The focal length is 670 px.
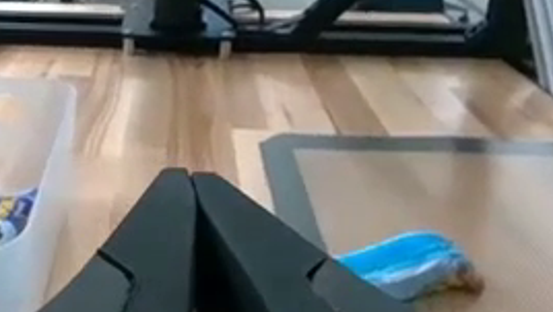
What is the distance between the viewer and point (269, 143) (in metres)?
0.549

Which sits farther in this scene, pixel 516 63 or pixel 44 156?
pixel 516 63

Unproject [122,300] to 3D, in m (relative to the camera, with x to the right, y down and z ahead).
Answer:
(-0.015, 0.014, 0.064)

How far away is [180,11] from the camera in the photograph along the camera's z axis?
0.723m

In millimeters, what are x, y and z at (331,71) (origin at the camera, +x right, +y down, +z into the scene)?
(54, -90, 720)

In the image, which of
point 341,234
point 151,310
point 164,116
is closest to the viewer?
point 151,310

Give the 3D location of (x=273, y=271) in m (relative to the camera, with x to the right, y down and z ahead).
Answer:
(-0.001, 0.012, 0.073)

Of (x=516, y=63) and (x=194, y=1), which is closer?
(x=194, y=1)

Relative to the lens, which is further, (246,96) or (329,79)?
(329,79)

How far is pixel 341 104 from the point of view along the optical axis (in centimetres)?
64.0

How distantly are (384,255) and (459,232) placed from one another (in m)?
0.091

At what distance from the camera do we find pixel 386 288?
14.74 inches

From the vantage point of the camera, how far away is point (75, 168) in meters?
0.482

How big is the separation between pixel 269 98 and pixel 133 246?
0.564 m

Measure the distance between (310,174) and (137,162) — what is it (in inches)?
5.09

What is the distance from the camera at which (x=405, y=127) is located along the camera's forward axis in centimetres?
60.4

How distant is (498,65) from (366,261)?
46.0 cm

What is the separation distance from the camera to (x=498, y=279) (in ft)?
1.383

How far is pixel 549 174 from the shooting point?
548mm

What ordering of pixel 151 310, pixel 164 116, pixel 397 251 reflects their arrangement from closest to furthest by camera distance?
pixel 151 310 < pixel 397 251 < pixel 164 116

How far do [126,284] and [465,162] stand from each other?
0.514m

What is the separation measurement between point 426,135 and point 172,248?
536mm

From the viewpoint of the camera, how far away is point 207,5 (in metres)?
0.744
